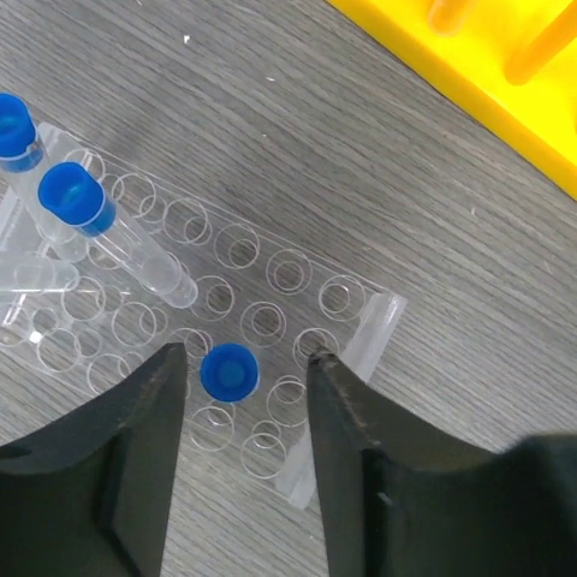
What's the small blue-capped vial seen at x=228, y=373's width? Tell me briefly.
Maybe 13 millimetres.
